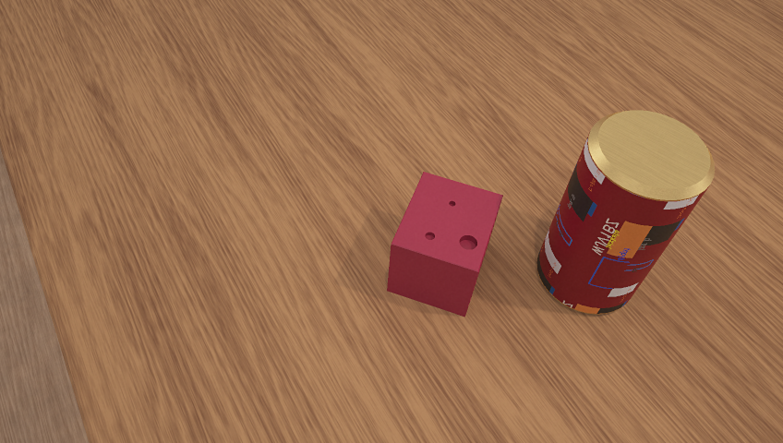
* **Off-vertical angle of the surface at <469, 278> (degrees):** 0
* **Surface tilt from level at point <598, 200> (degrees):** 90
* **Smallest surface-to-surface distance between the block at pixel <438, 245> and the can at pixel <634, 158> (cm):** 3
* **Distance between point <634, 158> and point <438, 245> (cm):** 12
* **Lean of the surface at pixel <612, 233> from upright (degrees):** 0
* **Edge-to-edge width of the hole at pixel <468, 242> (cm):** 1
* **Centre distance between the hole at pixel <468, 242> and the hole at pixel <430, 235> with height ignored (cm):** 2
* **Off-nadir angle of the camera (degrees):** 38
